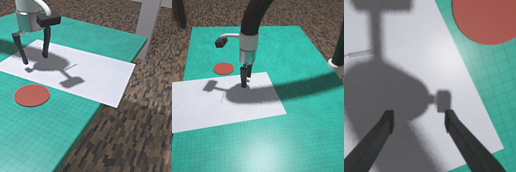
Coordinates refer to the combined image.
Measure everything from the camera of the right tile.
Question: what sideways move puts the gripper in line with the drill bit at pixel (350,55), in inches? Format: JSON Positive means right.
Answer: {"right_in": -3.3}

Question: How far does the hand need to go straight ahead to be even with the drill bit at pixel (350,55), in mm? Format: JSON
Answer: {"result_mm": 22}

